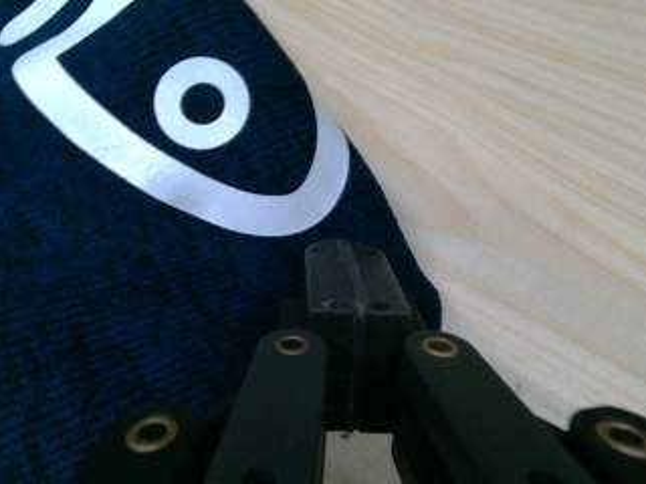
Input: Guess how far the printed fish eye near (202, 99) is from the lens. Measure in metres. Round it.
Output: 0.13 m
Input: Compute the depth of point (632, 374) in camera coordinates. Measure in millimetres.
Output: 115 mm
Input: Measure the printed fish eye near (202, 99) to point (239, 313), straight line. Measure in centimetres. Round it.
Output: 7 cm
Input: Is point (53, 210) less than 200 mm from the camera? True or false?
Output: true
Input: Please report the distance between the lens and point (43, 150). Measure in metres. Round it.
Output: 0.12 m
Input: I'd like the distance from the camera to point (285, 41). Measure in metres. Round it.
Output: 0.16 m
